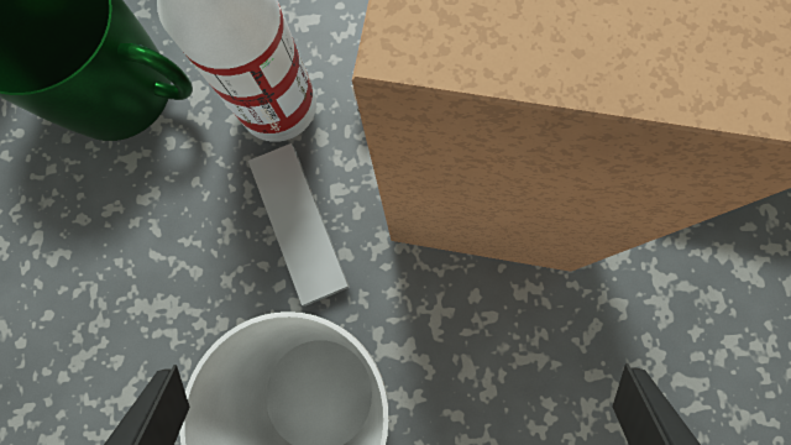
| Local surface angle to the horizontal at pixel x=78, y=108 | 88° |
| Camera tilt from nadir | 12° |
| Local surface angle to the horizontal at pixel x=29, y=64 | 85° |
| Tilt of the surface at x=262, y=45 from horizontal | 90° |
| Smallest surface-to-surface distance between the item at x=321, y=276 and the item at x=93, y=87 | 5.5 cm |
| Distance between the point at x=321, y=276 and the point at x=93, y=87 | 17.0 cm |
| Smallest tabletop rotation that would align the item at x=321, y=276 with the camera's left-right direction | 67° |
